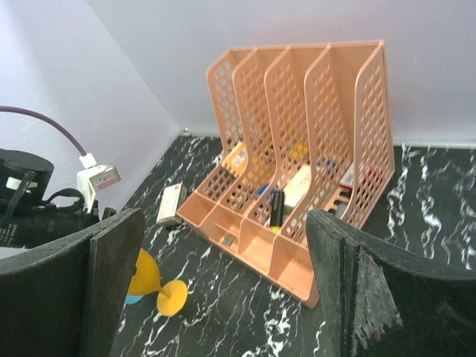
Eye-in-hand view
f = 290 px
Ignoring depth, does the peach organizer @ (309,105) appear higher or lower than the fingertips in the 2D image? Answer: higher
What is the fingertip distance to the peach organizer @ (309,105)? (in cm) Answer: 35.5
